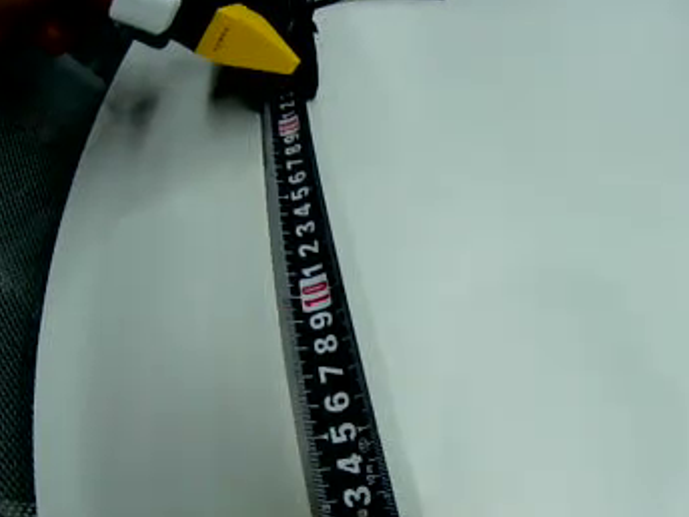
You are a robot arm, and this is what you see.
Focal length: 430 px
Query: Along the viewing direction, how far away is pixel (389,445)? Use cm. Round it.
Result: roughly 13 centimetres
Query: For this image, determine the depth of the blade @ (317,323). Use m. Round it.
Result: roughly 0.14 metres
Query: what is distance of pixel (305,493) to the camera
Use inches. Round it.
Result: roughly 5 inches
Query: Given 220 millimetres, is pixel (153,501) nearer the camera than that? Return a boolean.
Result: true
